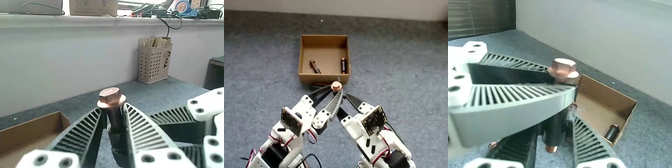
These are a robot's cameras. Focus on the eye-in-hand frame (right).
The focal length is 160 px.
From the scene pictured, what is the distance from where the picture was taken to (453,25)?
61.7cm

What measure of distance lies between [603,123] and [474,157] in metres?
0.27

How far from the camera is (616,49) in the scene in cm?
50.6

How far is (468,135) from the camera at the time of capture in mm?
61

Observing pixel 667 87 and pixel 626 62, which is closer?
pixel 667 87

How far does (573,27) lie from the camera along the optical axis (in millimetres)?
582

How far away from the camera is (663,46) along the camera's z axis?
16.45 inches

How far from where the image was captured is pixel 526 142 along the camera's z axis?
0.291 ft

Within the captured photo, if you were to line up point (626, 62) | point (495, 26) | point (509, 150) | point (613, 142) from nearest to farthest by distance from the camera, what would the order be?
1. point (509, 150)
2. point (613, 142)
3. point (626, 62)
4. point (495, 26)

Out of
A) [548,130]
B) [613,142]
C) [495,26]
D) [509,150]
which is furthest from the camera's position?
[495,26]

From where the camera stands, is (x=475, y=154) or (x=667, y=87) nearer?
(x=475, y=154)

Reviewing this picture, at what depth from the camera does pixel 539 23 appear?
2.267ft

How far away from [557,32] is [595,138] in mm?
598

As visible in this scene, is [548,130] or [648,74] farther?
[648,74]

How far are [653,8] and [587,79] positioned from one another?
244 millimetres

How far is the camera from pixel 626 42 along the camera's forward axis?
476mm

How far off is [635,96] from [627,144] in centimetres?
19.8

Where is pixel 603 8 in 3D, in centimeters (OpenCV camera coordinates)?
(11.9, -23.2, 48.7)

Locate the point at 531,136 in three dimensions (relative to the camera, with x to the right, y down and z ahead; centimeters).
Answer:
(-1.9, 3.1, 9.3)

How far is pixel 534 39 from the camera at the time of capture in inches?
31.28

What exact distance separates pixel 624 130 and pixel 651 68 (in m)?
0.21

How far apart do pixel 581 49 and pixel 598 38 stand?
8.4 centimetres

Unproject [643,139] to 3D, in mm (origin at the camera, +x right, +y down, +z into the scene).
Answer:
(175, 122, 350)
